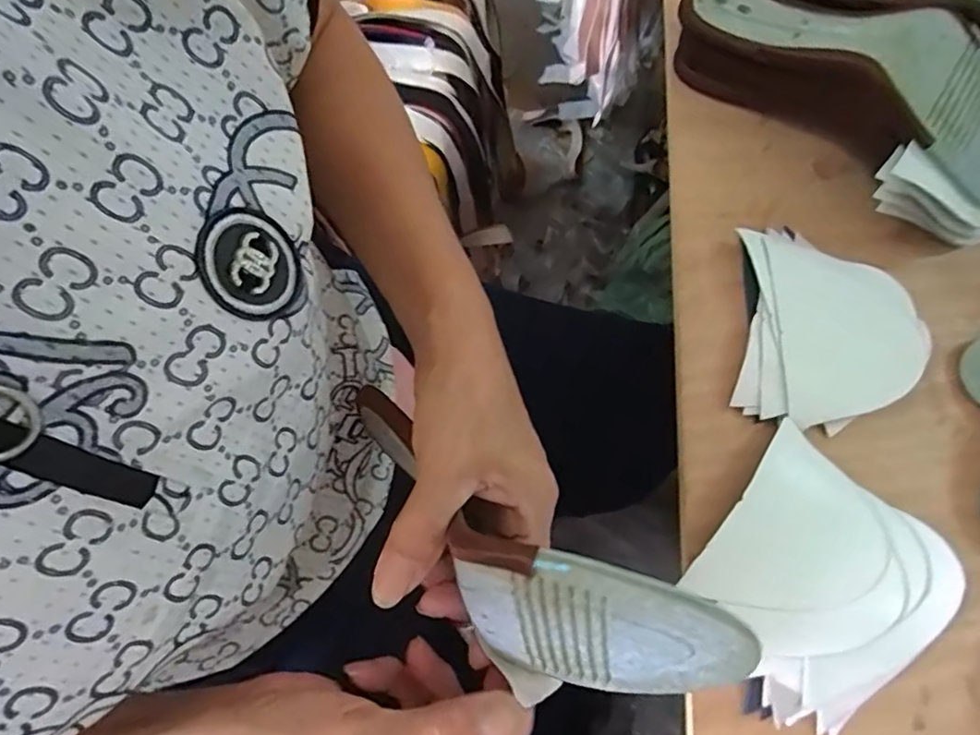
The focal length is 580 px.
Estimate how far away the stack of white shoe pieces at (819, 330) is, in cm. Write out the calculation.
Opposite edges: (801, 237), (801, 429)
True span ≈ 12.1 cm
Apparent span = 429 - 237 = 192 px
Depth = focal length * true span / apparent span = 580 * 12.1 / 192 = 36.6 cm
